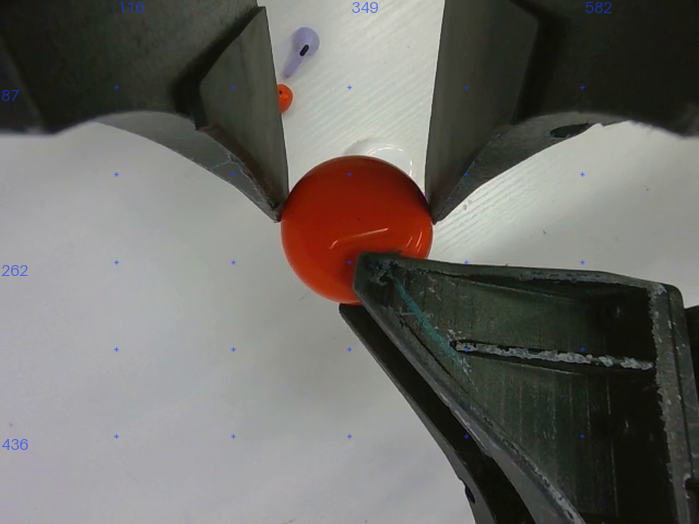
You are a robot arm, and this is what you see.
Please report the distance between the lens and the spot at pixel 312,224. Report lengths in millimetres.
130
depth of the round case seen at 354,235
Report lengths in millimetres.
129
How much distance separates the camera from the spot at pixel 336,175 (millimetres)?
133
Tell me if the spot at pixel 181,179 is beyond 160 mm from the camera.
Yes.
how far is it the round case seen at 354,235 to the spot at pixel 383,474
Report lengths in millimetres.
278
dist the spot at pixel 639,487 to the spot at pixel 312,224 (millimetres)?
107
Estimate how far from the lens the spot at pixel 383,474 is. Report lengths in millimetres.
340
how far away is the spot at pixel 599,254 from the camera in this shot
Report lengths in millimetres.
335
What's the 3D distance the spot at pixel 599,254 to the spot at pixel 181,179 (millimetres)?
317
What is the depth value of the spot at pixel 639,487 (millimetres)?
99
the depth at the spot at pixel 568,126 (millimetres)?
70
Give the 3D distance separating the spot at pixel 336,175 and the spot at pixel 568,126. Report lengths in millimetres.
75
